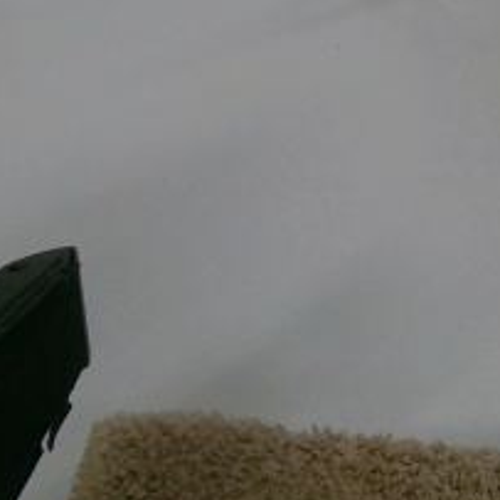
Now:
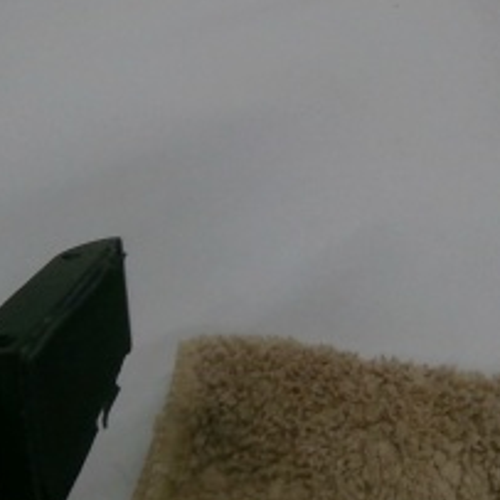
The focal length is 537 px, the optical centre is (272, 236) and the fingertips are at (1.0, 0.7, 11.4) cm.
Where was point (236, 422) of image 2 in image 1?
out of view
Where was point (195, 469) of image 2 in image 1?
out of view
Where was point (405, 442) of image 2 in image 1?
out of view
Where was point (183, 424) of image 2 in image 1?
out of view
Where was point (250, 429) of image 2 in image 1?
out of view
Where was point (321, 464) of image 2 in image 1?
out of view
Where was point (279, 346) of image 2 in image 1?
[199, 424]
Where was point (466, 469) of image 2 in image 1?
out of view
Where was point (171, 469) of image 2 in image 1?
out of view
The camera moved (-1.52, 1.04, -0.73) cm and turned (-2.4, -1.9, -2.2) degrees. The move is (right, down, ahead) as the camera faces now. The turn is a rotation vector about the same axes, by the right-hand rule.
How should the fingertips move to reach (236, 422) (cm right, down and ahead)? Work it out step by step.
In image 1: out of view, so can't triangulate
Depth by eye ≈ 12.6 cm
Right of the camera = (x - centre x) × depth / focal length = (236 - 272) × 12.6 / 537 = -0.8 cm
Down from the camera = (y - centre y) × depth / focal length = (422 - 236) × 12.6 / 537 = 4.4 cm
From the fingertips = (right, down, depth) - fingertips = (-0.8, 4.4, 12.6) - (1.0, 0.7, 11.4) = (-1.8, 3.7, 1.2) cm
Would the fingertips close on that exact spot? no
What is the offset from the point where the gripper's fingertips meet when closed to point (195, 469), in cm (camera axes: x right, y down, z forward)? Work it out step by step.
In image 1: out of view, so can't triangulate
Depth by eye ≈ 12.3 cm
Right of the camera = (x - centre x) × depth / focal length = (195 - 272) × 12.3 / 537 = -1.8 cm
Down from the camera = (y - centre y) × depth / focal length = (469 - 236) × 12.3 / 537 = 5.3 cm
From the fingertips = (right, down, depth) - fingertips = (-1.8, 5.3, 12.3) - (1.0, 0.7, 11.4) = (-2.8, 4.6, 0.9) cm
Would the fingertips close on that exact spot? no
